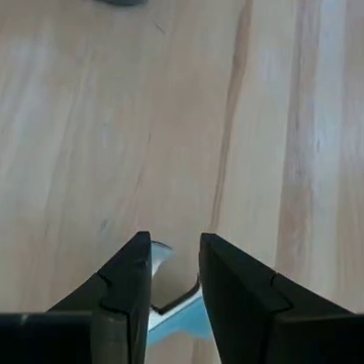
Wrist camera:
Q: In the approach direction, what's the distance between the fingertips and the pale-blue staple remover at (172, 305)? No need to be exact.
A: About 0.03 metres.
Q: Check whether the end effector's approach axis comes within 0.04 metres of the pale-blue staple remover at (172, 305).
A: No.
